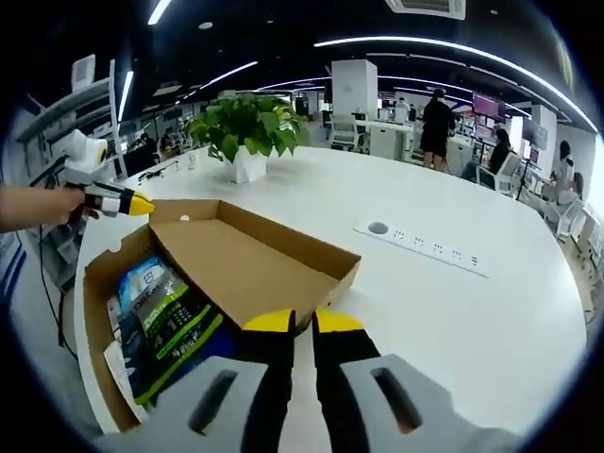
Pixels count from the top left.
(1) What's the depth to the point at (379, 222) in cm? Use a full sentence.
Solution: The point at (379, 222) sits 39.3 cm from the camera.
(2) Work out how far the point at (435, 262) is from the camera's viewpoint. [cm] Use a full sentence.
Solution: The distance from the camera to the point at (435, 262) is 27.9 cm.
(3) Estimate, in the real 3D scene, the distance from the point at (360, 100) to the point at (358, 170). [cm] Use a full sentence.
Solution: The point at (358, 170) lies at a distance from the point at (360, 100) of about 501.8 cm.
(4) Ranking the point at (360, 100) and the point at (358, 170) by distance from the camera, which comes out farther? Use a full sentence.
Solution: From the camera's viewpoint, the farther of the point at (360, 100) and the point at (358, 170) is the point at (360, 100).
